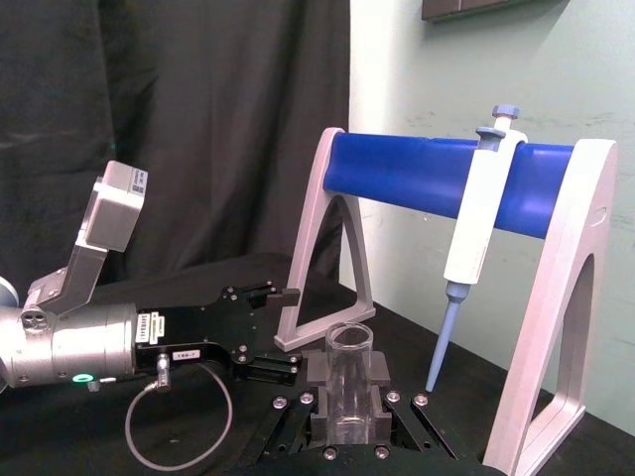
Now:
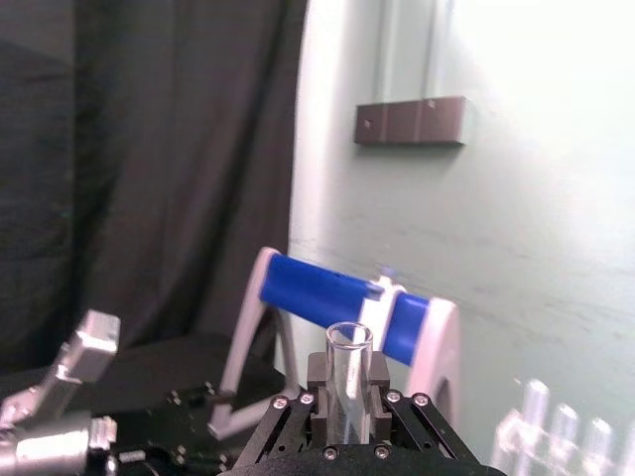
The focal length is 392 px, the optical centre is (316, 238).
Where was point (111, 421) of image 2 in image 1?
[159, 316]
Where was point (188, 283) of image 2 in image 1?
[241, 198]
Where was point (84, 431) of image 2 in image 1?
[128, 324]
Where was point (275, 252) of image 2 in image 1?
[338, 130]
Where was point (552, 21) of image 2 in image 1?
out of view
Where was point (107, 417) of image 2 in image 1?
[155, 313]
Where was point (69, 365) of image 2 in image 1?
[88, 227]
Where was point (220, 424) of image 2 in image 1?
[286, 335]
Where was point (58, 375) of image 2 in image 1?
[77, 242]
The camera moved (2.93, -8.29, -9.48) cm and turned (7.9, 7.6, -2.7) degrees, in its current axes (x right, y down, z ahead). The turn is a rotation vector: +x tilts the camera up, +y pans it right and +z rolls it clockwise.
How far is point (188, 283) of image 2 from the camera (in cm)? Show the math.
Same point in image 1: (241, 198)
Lens distortion: small
With the camera's turn undone = (241, 198) rotated by (-7.9, -7.6, 2.7) degrees = (187, 247)
Shift in y = 247 − 283 = -36 px
Pixels from centre = 247 − 238 = 9 px
Depth = (focal length × move down − pixels from centre × move ahead) ÷ shift = (392 × (-8.29) − 9 × (-9.48)) ÷ (-36) = (-3249.68 − (-85.32)) ÷ (-36) = -3164.36 ÷ (-36) = 87.9 cm
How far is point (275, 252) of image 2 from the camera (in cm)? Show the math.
Same point in image 1: (338, 130)
Lens distortion: small
With the camera's turn undone = (338, 130) rotated by (-7.9, -7.6, 2.7) degrees = (290, 186)
Shift in y = 186 − 252 = -66 px
Pixels from centre = 186 − 238 = -52 px
Depth = (focal length × move down − pixels from centre × move ahead) ÷ shift = (392 × (-8.29) − (-52) × (-9.48)) ÷ (-66) = (-3249.68 − 492.96) ÷ (-66) = -3742.64 ÷ (-66) = 56.7 cm
